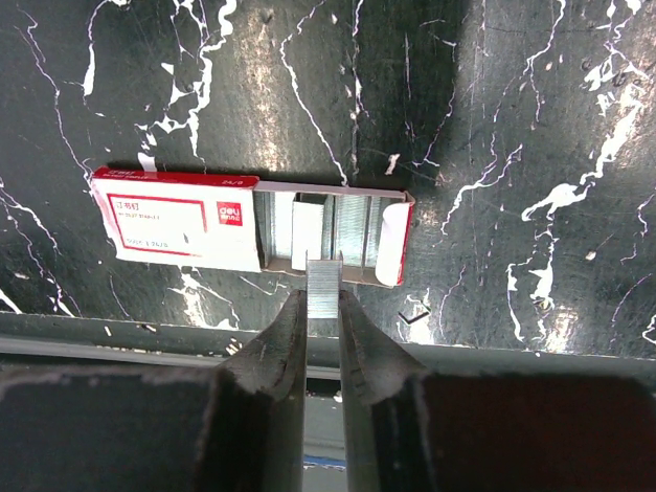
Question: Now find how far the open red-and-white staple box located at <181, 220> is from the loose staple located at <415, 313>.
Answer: about 4.3 inches

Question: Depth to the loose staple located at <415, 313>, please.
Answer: about 7.4 inches

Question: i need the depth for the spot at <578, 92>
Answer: about 5.1 inches

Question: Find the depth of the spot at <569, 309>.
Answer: about 6.8 inches

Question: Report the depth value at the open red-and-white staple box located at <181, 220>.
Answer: about 6.6 inches

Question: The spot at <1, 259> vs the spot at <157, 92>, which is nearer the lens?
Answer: the spot at <157, 92>

